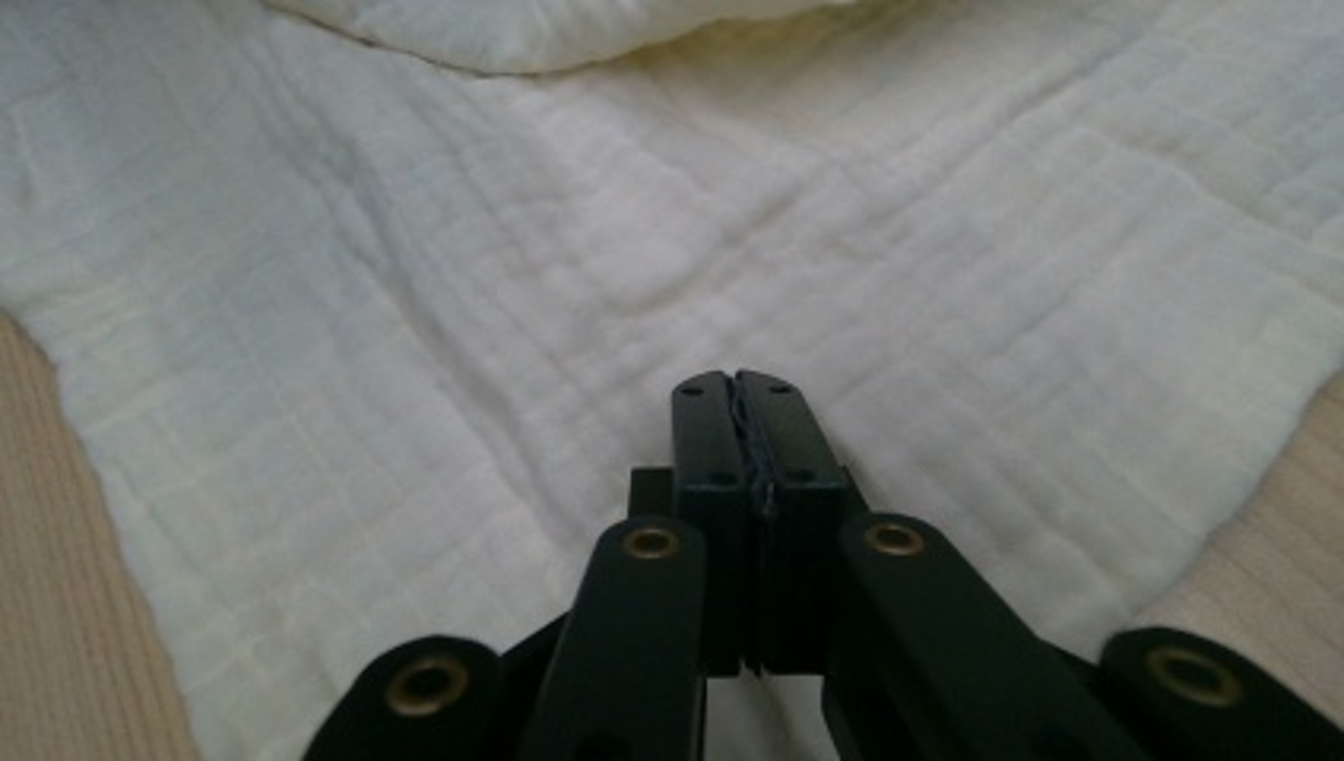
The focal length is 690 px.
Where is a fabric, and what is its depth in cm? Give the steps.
Location: (378, 271)
Edges: (61, 378), (1323, 378)
Apparent span = 1323 - 61 = 1262 px
Real span: about 22.3 cm
Distance = focal length * real span / apparent span = 690 * 22.3 / 1262 = 12.2 cm
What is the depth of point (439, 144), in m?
0.147
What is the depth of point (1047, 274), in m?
0.123
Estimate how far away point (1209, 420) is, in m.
0.110
